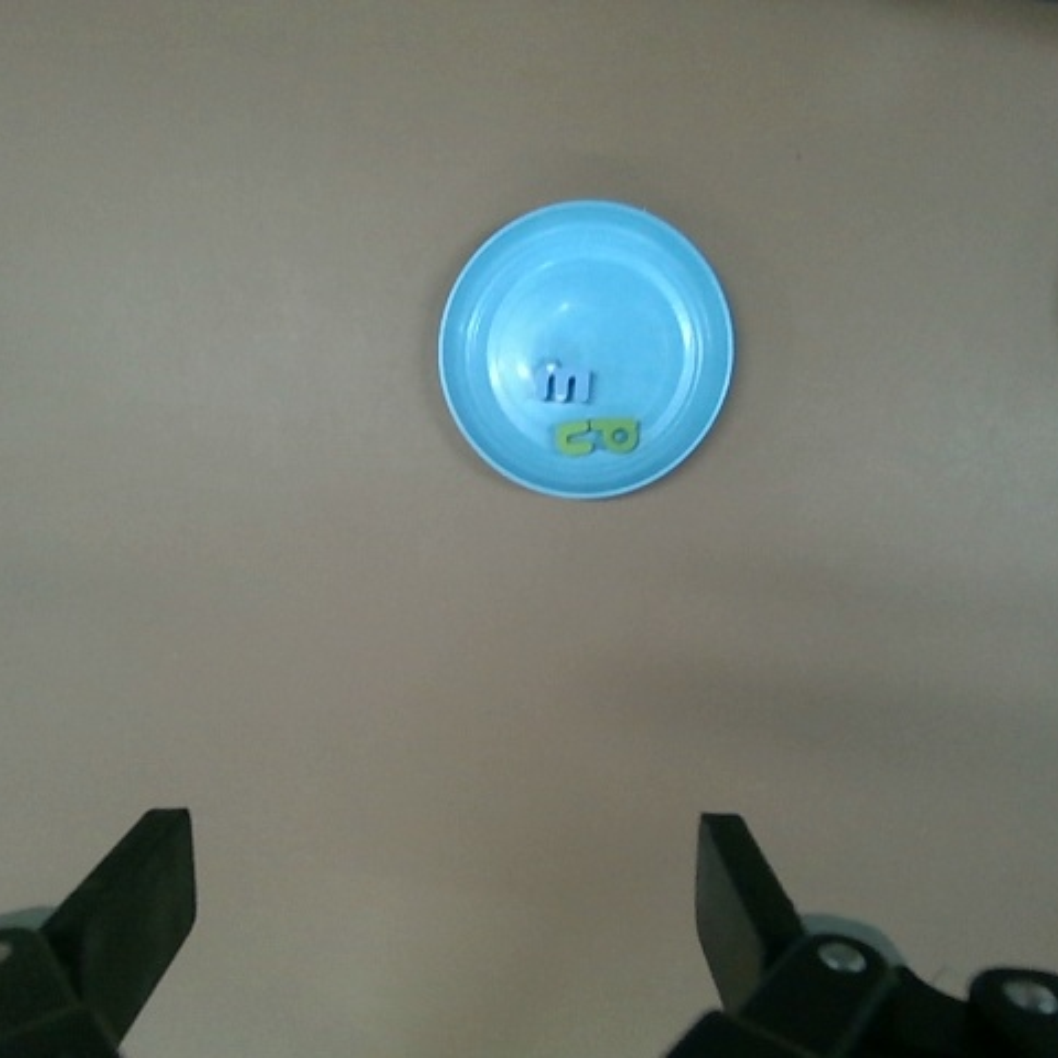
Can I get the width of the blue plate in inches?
I'd say 7.9 inches.
